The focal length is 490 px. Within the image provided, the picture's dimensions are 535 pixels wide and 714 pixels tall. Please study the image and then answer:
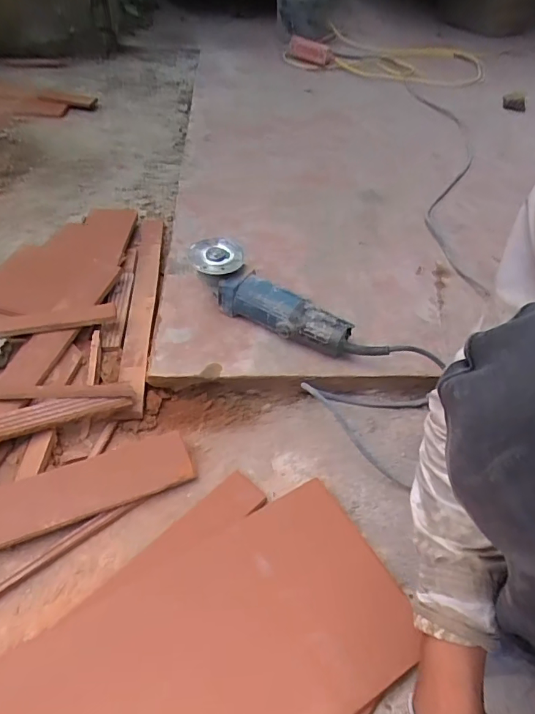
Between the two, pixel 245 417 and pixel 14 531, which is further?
pixel 245 417

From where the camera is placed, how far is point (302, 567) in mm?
544

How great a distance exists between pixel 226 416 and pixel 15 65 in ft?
4.706

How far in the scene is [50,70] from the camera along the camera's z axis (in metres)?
1.505

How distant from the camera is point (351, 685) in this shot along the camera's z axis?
0.470 metres

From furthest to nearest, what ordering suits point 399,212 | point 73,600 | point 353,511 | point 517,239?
1. point 399,212
2. point 353,511
3. point 73,600
4. point 517,239

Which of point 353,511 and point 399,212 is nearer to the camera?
point 353,511

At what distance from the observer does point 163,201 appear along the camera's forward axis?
1055 millimetres

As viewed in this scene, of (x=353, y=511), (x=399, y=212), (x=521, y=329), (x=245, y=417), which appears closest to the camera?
(x=521, y=329)

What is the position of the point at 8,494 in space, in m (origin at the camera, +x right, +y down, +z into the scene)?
(-0.299, 0.159, 0.563)

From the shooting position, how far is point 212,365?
0.693 metres

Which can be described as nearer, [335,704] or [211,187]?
[335,704]

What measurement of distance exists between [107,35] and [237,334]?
4.080ft

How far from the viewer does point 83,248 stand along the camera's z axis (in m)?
0.845

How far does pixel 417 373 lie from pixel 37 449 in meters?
0.534

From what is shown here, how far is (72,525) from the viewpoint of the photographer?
0.568 meters

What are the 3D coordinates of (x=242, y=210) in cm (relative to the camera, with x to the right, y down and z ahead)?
(-5.2, -30.0, 100.2)

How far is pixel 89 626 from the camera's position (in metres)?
0.487

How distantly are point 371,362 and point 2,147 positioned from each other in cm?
103.2

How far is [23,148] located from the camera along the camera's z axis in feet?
3.774

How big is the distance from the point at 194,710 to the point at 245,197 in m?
0.884

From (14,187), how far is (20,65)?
69.5cm

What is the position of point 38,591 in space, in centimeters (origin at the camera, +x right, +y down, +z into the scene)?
(-25.1, 25.7, 53.3)
